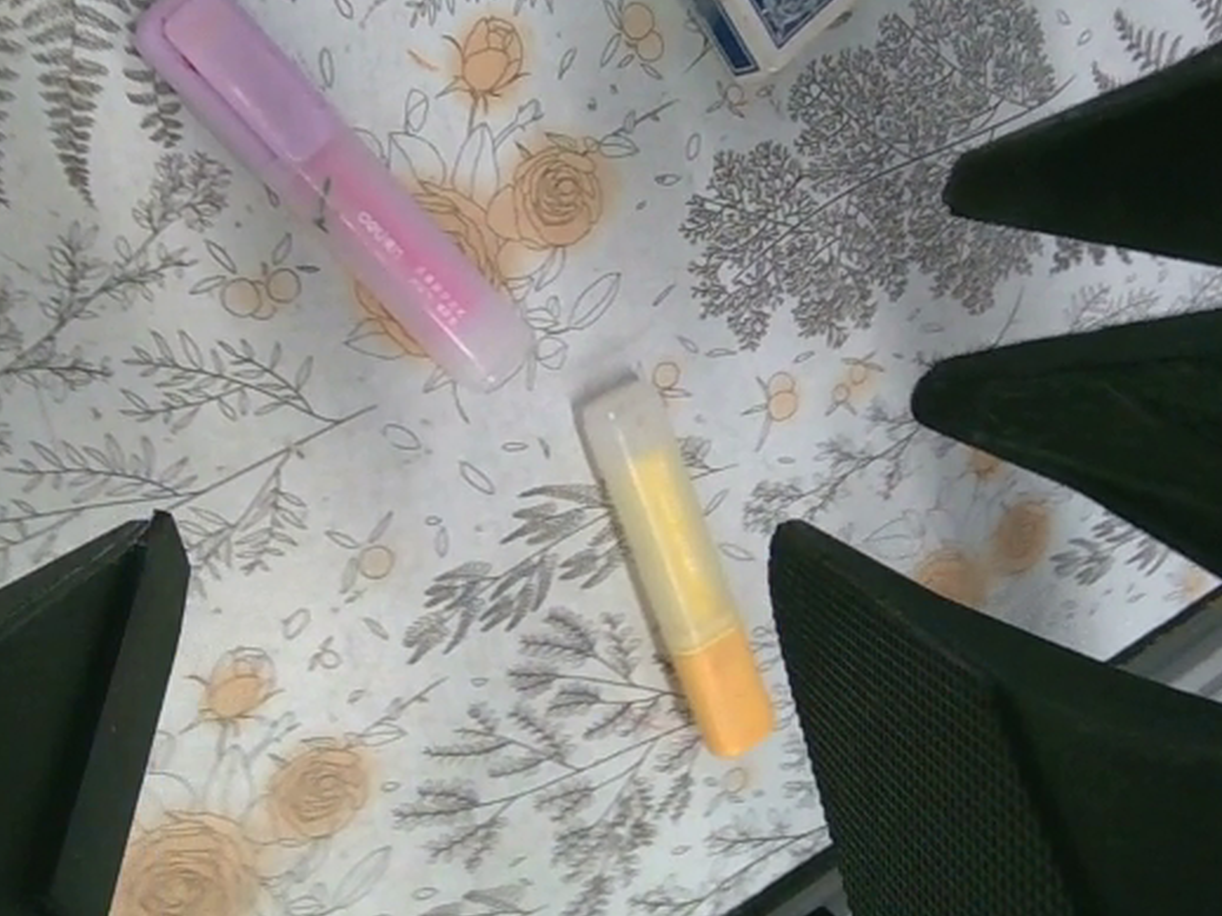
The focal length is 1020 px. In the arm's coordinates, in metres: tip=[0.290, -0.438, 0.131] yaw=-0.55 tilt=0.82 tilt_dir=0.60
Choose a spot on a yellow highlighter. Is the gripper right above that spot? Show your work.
Yellow highlighter: pixel (622, 417)
Going straight down, the gripper lands at: (288, 420)
Gap right in the picture ≈ 0.090 m
Gap up in the picture ≈ -0.003 m
Picture right, in the arm's axes = (cos(yaw), sin(yaw)) = (cos(-0.55), sin(-0.55)) = (0.853, -0.523)
Picture up, in the arm's axes = (-sin(yaw), cos(yaw)) = (0.523, 0.853)
Move = gap right × picture right + gap up × picture up = 0.090 × (0.853, -0.523) + (-0.003) × (0.523, 0.853) = (0.075, -0.050) m
Goal = tip + move = (0.290, -0.438) + (0.075, -0.050) = (0.365, -0.488) m
Distance to move = √(0.075² + (-0.050)²) = 0.090 m
Lined up (within 0.02 m)? 0.090 ≥ 0.02, so no
